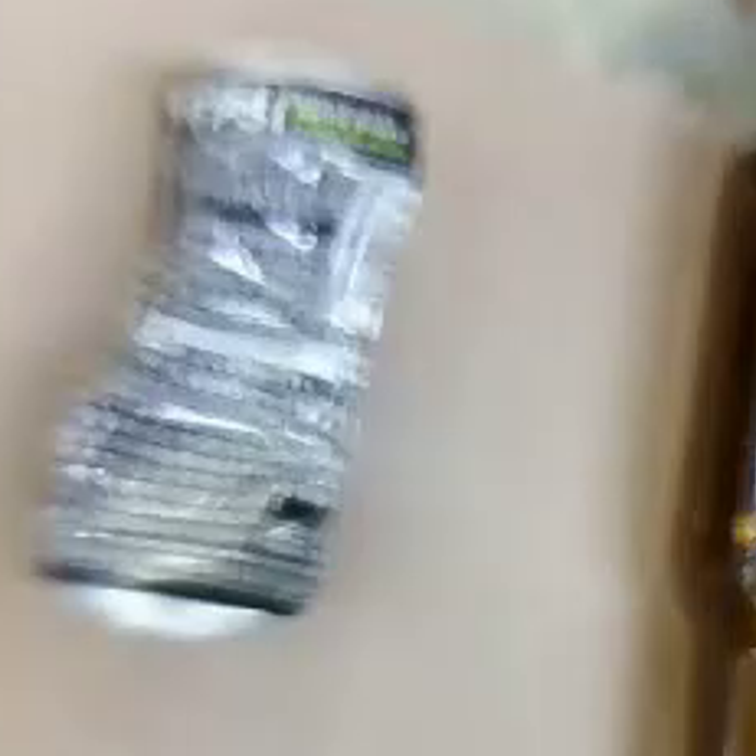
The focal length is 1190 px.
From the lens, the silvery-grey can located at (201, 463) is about 0.216 metres away.
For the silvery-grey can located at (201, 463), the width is 0.046 metres.
